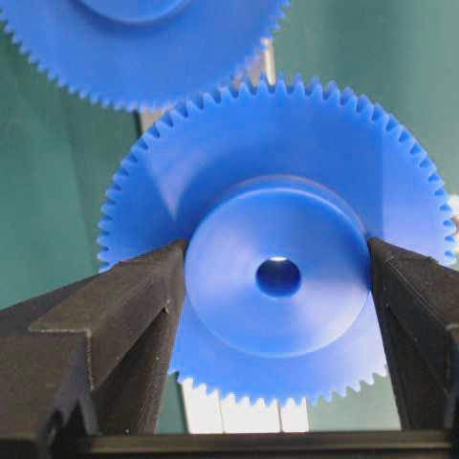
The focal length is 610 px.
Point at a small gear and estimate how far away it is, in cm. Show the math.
Location: (294, 305)
Endpoints: (190, 100), (374, 372)
Span in the image = √((374 − 190)² + (372 − 100)²) = 328 px
Real span ≈ 9.4 cm
Depth = focal length × real span / span in the image = 610 × 9.4 / 328 = 17.5 cm
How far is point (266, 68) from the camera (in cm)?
27.5
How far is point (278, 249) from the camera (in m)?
0.156
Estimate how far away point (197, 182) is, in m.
0.167
